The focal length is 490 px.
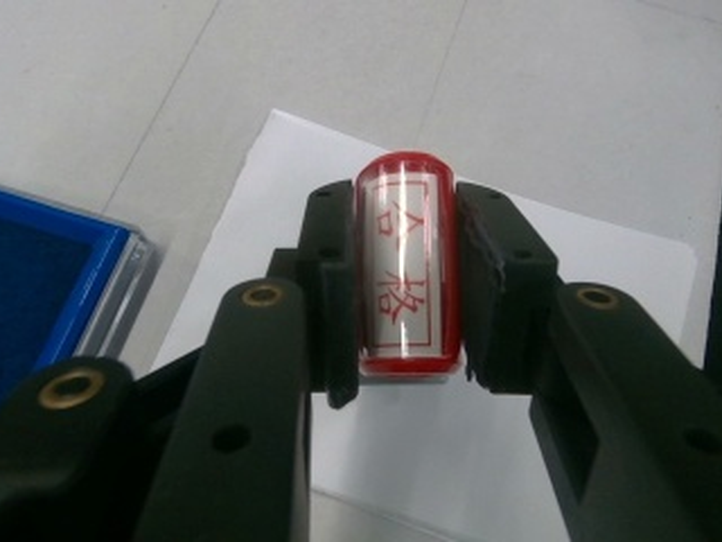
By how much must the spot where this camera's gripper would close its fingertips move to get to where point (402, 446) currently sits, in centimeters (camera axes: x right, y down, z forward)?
(0.5, 5.6, 3.6)

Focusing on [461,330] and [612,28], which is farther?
[612,28]

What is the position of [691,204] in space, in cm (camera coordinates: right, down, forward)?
(11.6, -2.3, 16.8)

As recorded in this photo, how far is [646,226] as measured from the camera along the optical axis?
0.544 feet

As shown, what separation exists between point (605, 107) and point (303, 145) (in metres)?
0.113

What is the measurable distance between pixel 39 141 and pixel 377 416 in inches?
5.93

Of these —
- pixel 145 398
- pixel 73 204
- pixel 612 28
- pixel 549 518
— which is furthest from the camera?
pixel 612 28

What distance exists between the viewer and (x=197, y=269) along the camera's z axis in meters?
0.156

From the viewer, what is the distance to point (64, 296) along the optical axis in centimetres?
14.3

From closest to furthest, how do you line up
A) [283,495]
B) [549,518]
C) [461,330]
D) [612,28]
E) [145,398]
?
[283,495]
[145,398]
[461,330]
[549,518]
[612,28]

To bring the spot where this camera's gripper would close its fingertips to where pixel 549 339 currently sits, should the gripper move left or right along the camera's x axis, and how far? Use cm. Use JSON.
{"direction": "right", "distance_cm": 2.5}

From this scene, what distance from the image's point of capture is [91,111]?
0.581 ft

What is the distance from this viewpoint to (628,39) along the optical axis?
0.191 meters

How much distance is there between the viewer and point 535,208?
16.7cm

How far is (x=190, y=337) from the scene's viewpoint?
0.494ft

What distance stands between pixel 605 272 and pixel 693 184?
5.0 centimetres

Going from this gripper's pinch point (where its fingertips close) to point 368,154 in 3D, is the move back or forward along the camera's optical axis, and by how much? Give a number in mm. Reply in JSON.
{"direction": "forward", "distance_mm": 63}

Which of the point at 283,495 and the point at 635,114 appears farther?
the point at 635,114

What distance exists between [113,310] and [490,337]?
11.6 centimetres

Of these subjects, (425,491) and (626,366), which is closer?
(626,366)

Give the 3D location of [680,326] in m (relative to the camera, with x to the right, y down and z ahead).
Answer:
(0.103, 0.018, 0.155)

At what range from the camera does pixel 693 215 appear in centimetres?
16.7

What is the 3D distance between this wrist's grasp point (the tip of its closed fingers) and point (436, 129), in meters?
0.086

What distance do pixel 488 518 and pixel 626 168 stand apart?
0.127 meters

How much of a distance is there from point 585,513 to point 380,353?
47 mm

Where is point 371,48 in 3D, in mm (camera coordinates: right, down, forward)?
(4, -85, 187)

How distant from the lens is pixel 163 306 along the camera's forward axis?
0.157 metres
